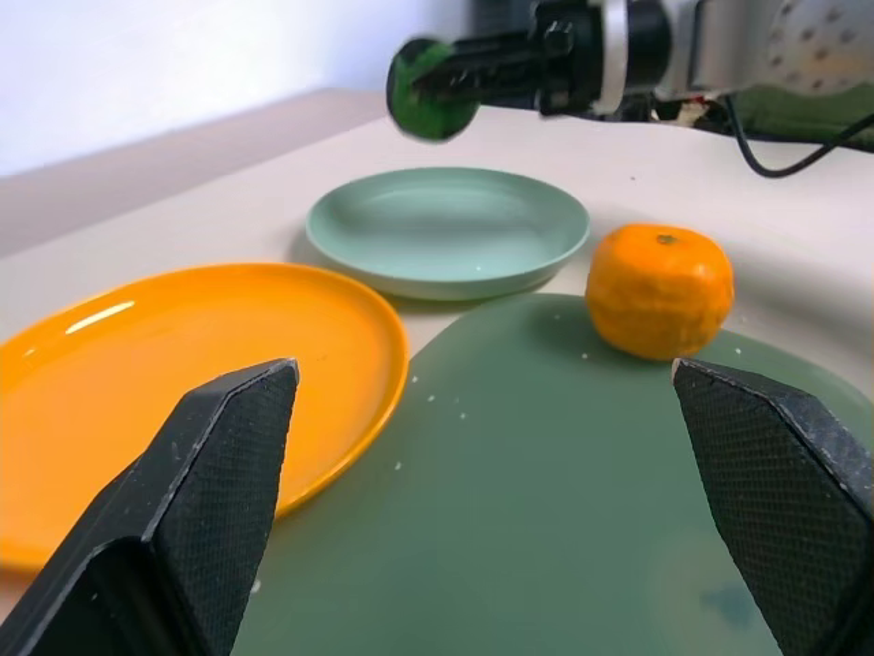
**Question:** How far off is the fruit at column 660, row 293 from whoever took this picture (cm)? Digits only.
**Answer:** 23.8

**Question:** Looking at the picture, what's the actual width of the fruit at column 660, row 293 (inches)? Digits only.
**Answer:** 2.6

